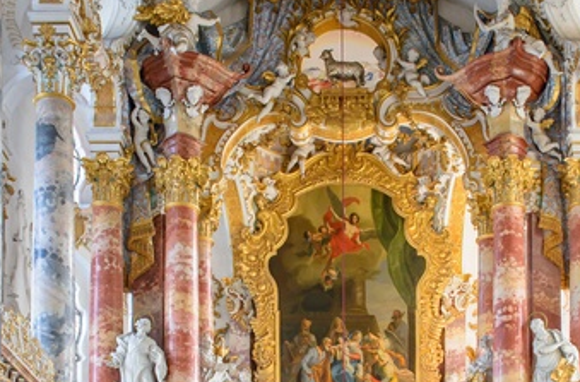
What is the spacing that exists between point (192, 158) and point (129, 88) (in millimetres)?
1498

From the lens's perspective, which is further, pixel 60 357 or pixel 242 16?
pixel 242 16

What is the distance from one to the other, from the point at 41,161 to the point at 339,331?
33.6ft

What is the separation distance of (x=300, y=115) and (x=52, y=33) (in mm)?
9322

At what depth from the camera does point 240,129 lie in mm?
31351

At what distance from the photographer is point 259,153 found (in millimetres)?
32449

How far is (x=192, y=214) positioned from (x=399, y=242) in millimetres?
5086

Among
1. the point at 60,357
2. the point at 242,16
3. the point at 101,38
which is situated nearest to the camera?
the point at 60,357

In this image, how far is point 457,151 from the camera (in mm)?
31463

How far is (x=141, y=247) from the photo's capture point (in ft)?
96.2

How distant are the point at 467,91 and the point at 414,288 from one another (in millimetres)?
4065

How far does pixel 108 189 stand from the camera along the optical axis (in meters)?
28.4

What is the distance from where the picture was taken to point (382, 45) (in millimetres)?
31639

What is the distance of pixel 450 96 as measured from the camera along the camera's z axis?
1226 inches

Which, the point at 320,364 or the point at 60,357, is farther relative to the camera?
the point at 320,364

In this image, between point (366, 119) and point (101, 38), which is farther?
point (366, 119)

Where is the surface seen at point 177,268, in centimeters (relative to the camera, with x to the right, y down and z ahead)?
(-176, 120, 2863)

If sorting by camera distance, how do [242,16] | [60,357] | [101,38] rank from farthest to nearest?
[242,16]
[101,38]
[60,357]

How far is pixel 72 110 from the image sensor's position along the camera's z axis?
24.0m

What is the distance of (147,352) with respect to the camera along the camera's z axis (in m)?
27.7

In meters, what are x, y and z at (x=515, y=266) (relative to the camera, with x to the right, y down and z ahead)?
(3.54, 1.18, 28.68)

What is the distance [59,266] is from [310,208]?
10408 millimetres

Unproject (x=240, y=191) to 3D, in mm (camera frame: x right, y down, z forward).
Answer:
(-873, 1, 32436)
